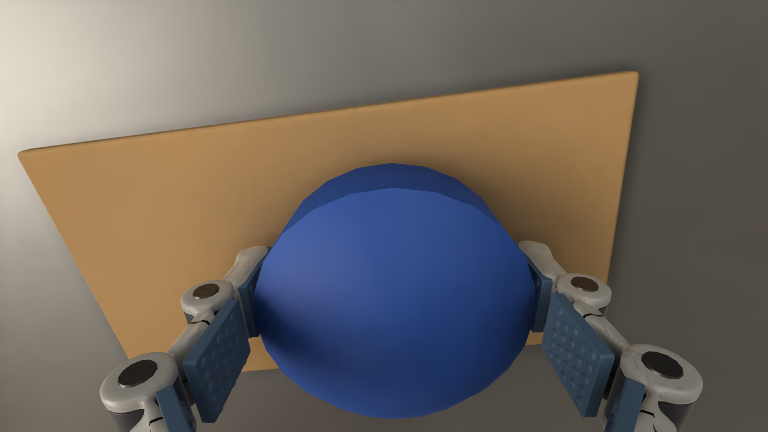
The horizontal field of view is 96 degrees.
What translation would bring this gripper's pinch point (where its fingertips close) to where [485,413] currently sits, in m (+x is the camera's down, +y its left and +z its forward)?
(0.089, -0.054, 0.060)

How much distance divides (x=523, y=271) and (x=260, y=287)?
84 millimetres

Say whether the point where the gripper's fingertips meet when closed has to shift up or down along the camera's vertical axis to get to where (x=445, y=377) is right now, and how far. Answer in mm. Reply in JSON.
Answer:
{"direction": "down", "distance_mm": 25}

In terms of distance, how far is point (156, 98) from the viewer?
0.130 metres

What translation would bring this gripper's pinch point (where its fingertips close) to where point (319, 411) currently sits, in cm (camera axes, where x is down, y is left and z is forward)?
(8.8, 4.0, 5.9)

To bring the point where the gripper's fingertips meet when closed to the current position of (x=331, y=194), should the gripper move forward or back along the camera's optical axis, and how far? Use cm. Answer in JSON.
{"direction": "back", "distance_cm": 2.9}

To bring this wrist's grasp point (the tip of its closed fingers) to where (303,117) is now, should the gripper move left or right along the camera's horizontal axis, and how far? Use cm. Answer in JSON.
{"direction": "left", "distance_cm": 3.3}

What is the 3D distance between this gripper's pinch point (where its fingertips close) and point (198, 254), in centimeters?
8.3

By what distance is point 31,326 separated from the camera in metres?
0.173

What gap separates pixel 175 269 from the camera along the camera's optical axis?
0.494 feet

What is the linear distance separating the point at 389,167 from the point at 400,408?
80 millimetres

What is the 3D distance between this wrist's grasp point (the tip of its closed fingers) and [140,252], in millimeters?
108

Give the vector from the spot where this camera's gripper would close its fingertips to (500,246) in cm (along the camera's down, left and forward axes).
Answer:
(-1.4, -3.1, -3.4)

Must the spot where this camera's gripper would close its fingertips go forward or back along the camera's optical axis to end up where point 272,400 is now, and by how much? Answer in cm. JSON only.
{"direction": "forward", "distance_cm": 5.6}

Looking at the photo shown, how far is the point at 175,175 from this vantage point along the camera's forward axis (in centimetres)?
13.4

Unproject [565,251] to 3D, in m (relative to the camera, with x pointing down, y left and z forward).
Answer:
(0.015, -0.077, 0.147)

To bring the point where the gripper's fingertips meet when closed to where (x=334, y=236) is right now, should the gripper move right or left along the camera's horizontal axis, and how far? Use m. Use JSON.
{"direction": "left", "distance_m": 0.018}

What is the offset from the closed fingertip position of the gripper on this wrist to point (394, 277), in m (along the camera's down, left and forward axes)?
(-0.007, 0.001, -0.043)

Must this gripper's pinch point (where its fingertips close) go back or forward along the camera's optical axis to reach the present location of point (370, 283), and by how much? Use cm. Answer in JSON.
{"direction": "back", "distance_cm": 4.2}
